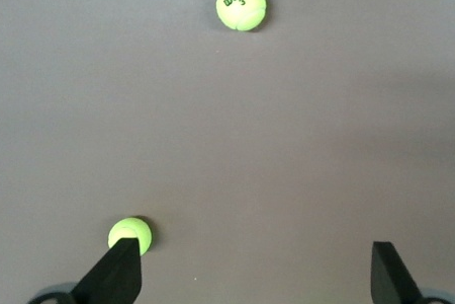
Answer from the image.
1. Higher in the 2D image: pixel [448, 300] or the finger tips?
the finger tips
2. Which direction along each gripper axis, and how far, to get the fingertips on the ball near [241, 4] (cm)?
left: 4.5cm, up: 17.8cm and forward: 38.3cm
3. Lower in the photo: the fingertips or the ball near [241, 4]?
the fingertips
